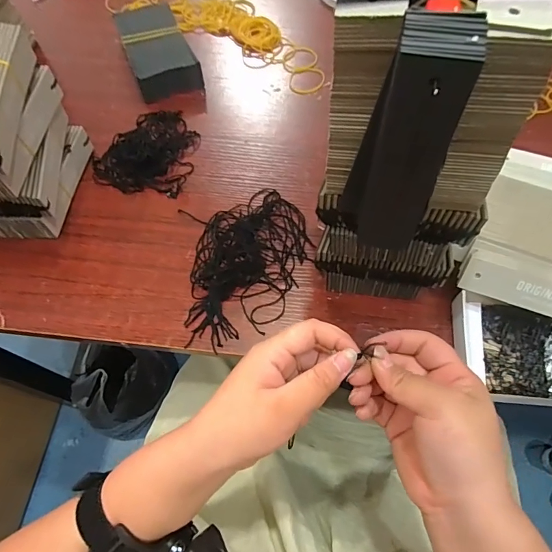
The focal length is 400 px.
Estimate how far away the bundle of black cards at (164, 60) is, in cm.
50.9
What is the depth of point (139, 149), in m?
0.454
